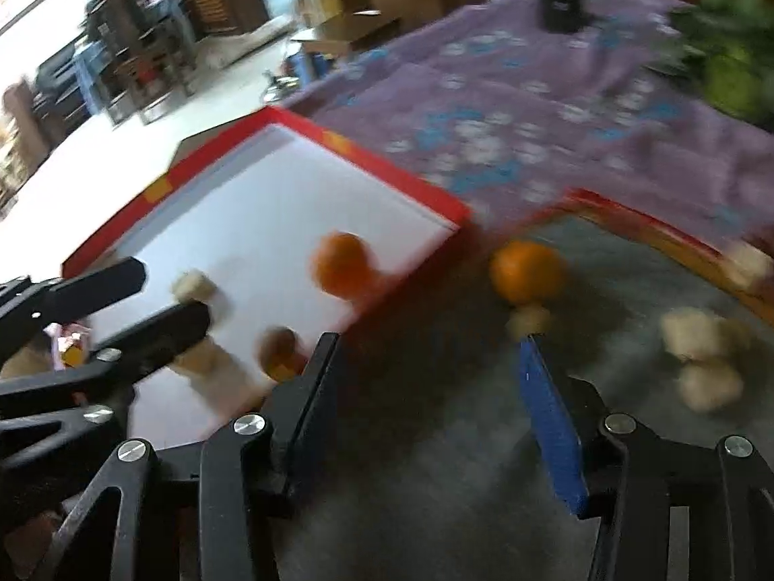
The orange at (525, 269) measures 3.7 centimetres across.
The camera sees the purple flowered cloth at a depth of 32.8 centimetres.
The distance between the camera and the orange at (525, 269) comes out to 19.2 centimetres.
